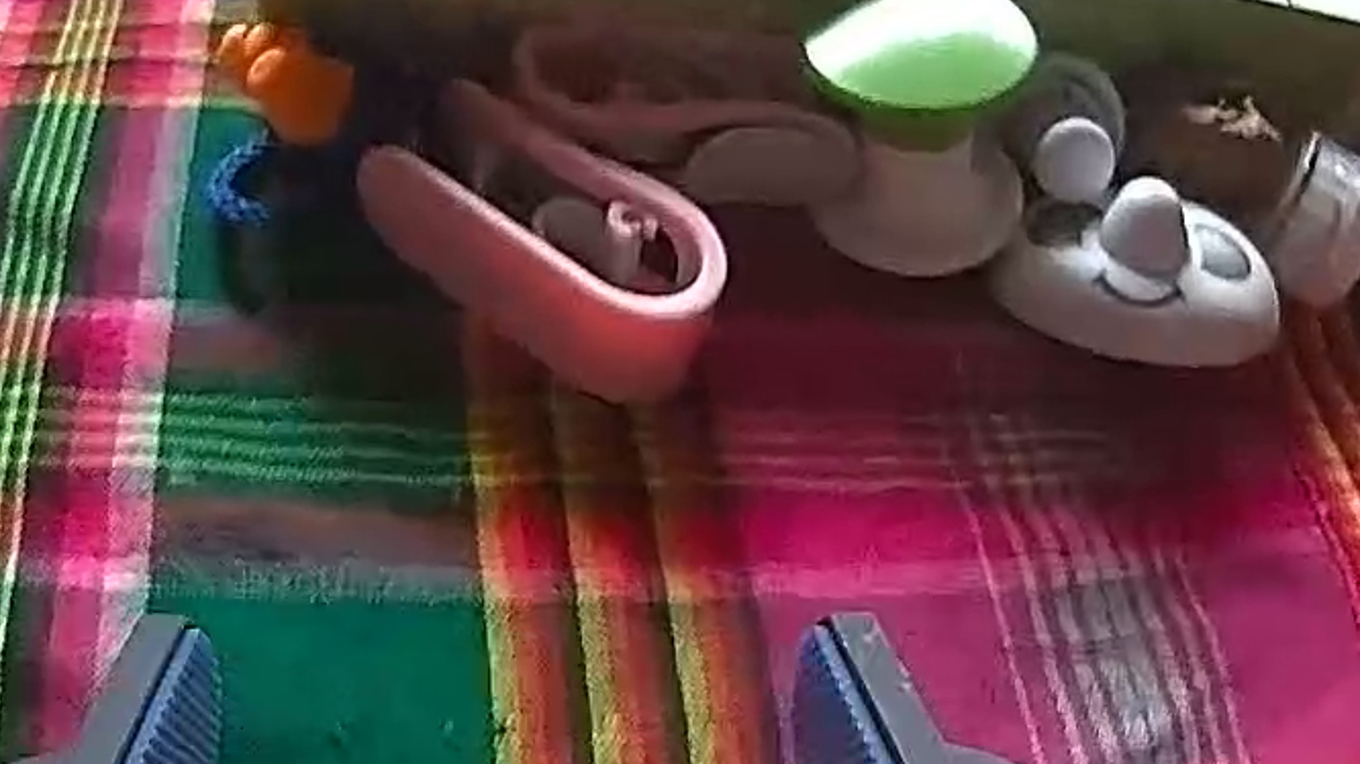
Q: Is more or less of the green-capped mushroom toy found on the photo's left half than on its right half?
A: Less.
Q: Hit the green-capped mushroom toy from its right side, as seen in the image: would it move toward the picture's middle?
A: Yes.
